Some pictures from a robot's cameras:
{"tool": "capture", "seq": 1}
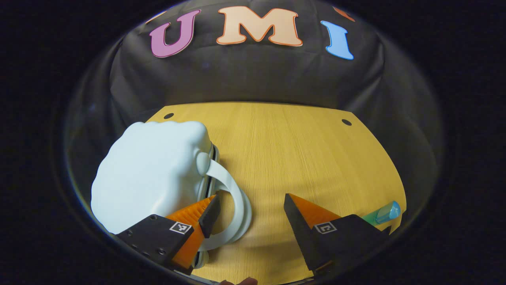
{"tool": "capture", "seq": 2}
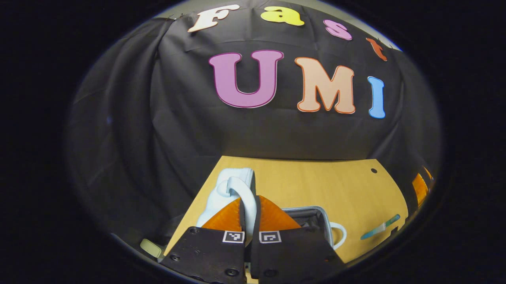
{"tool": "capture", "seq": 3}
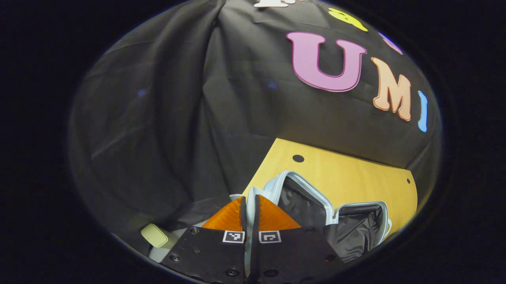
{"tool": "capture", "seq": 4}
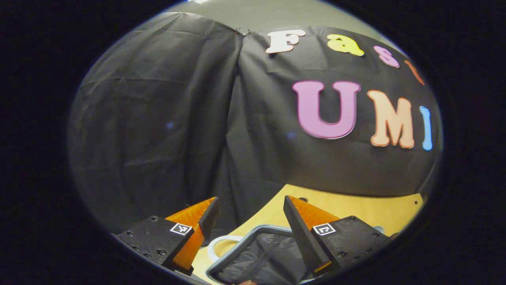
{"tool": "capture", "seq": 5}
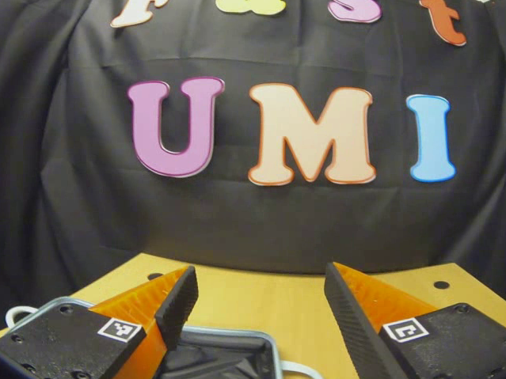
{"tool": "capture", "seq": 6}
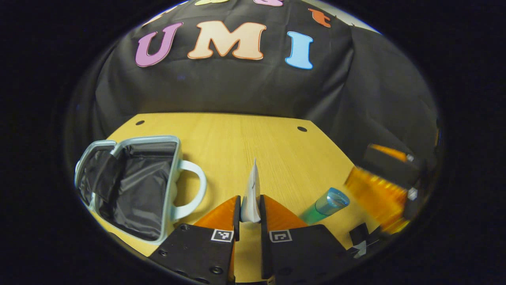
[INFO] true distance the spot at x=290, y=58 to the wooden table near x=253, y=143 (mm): 515
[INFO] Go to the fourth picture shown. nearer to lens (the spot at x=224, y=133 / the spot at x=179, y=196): spot at x=179, y=196
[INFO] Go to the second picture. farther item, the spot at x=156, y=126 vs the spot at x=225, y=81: spot at x=156, y=126
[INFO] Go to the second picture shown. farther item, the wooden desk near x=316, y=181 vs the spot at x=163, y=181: spot at x=163, y=181
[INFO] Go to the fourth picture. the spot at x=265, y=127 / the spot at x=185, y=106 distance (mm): 441
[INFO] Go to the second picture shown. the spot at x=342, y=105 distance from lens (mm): 484
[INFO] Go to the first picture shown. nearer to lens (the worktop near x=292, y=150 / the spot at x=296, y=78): worktop near x=292, y=150
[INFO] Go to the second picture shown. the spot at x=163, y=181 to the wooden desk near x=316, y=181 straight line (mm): 895
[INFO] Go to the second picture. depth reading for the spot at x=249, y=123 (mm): 596
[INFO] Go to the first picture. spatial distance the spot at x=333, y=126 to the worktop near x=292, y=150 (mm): 263
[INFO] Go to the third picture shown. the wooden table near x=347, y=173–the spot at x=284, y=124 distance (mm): 406
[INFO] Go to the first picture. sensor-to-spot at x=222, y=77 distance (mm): 472
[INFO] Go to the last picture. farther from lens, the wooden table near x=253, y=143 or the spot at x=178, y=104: spot at x=178, y=104
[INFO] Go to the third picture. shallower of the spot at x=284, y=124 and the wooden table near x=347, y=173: wooden table near x=347, y=173
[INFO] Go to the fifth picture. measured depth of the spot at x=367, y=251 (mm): 680
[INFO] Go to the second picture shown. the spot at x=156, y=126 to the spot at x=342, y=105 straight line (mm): 1011
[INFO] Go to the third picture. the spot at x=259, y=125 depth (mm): 659
